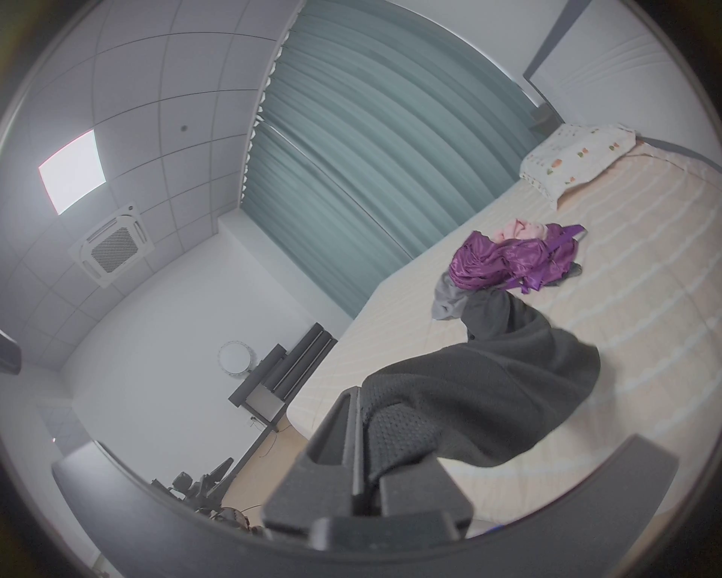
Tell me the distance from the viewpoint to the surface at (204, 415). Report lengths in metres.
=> 1.884 metres
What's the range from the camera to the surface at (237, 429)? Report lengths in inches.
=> 80.0 inches
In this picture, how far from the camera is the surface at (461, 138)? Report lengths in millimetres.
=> 1124 millimetres
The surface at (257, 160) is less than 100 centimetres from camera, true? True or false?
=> false
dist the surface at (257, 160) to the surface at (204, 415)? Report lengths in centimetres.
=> 350.5 centimetres
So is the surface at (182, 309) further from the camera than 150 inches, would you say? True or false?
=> false
